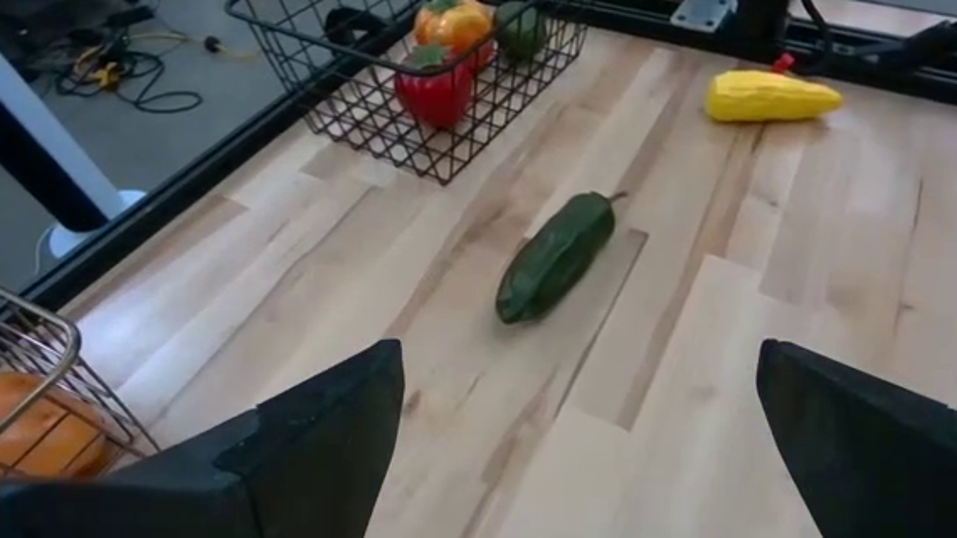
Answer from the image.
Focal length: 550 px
> Horizontally speaking, is the dark green cucumber between the yellow corn cob and the right edge of the image?
no
> If we keep only the pixel columns to the right of the yellow corn cob's center, is the dark green cucumber's center kept?
no
> If the gripper ignored the item closer to the image's top edge, which of the yellow corn cob or the dark green cucumber would it pick?
the dark green cucumber
